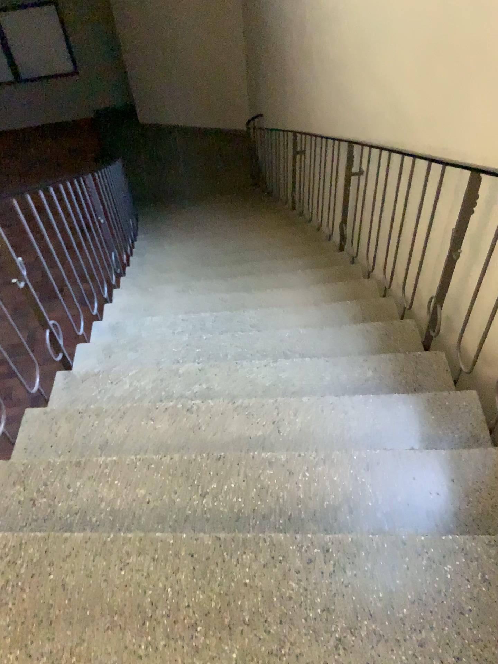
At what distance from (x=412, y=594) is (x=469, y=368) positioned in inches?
41.9

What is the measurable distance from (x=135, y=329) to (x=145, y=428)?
96 cm

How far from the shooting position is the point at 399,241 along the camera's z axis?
280cm

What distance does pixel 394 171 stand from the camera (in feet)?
9.53

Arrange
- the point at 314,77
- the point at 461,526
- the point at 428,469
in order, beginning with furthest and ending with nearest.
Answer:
the point at 314,77
the point at 428,469
the point at 461,526

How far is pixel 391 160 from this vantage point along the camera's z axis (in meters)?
2.97

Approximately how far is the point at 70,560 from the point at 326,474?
28.7 inches

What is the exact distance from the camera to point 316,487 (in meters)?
1.58

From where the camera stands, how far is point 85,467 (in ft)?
5.68

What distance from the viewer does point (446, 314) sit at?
228 centimetres

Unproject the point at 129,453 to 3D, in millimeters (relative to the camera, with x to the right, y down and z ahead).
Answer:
(-386, 421, 1806)

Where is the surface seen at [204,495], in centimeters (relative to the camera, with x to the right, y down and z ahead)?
(-12, 49, 159)

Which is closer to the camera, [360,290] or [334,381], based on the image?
[334,381]

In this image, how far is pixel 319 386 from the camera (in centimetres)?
217

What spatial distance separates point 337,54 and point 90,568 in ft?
11.6

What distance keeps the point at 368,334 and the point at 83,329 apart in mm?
1376

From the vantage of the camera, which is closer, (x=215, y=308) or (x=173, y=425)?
(x=173, y=425)

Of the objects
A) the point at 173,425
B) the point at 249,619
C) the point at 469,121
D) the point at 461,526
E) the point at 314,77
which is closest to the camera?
the point at 249,619

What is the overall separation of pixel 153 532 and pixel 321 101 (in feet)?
12.1

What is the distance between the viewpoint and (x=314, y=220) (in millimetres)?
4855

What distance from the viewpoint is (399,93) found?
281 centimetres

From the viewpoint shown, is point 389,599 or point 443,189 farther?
point 443,189

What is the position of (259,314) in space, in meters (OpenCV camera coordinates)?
(0.06, -0.06, 2.98)
